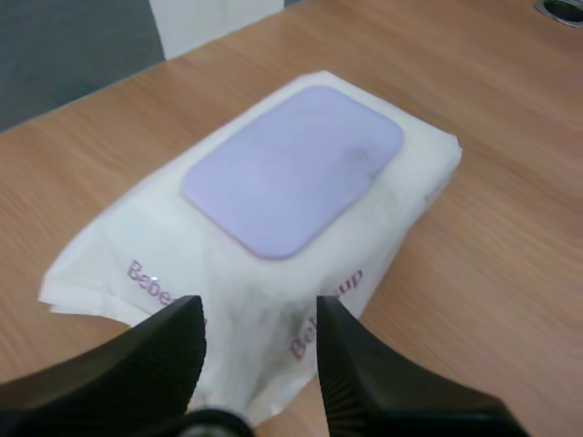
> What's the distance from my viewpoint to the pack at <265, 237>? Roughly is fine.
146 mm
> distance the pack at <265, 237> and the lid at <293, 167>
Roughly is fine.
38 mm
> Estimate the distance that separates the surface at <376, 179> and the surface at <429, 242>. Roughly is fine.
101 mm
> farther from camera: the lid at <293, 167> or the surface at <162, 394>?
The lid at <293, 167>
> How far from the camera would you say the surface at <429, 242> is? Roughly is fine.
243 mm
